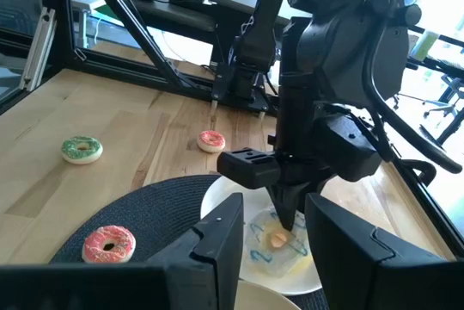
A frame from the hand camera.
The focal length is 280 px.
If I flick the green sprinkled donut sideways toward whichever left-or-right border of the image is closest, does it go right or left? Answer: left
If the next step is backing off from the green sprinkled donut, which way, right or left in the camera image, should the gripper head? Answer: right
